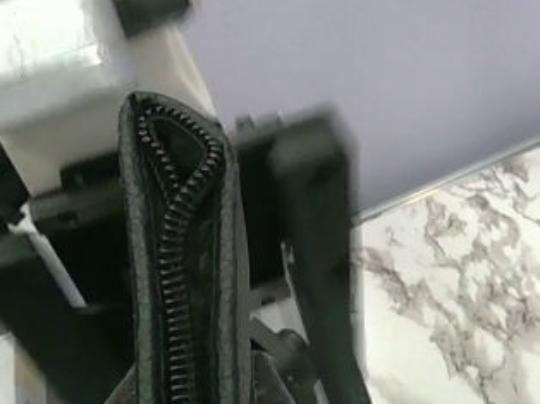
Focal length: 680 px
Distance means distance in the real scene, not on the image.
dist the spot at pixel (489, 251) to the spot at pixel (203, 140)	23.2 inches
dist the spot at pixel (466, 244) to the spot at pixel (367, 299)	4.4 inches
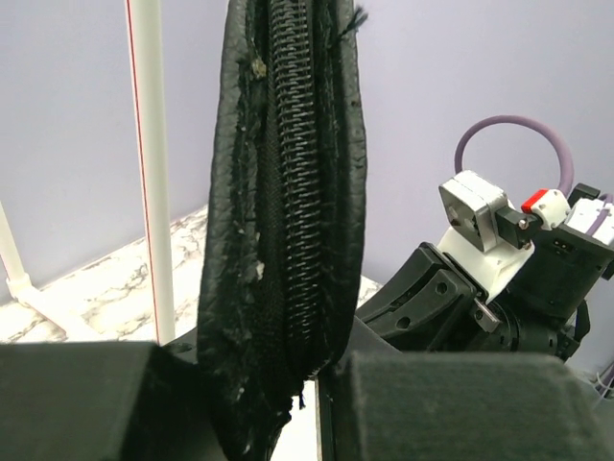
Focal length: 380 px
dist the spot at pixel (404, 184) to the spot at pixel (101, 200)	25.6 inches
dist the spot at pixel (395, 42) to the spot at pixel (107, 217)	27.5 inches
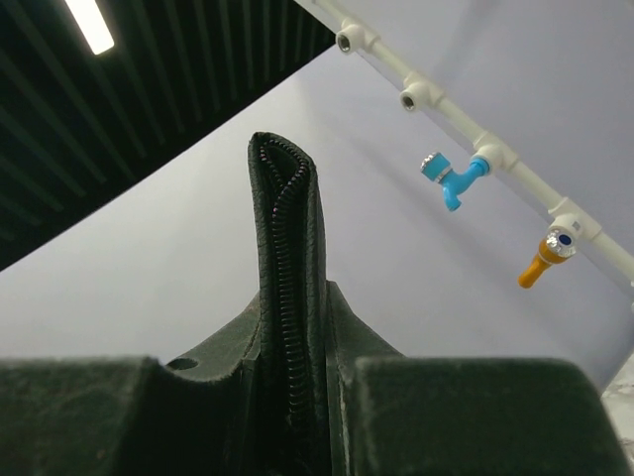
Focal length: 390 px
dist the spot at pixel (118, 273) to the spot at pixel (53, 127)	79.6 inches
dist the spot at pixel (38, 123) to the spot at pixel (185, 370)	105.9 inches
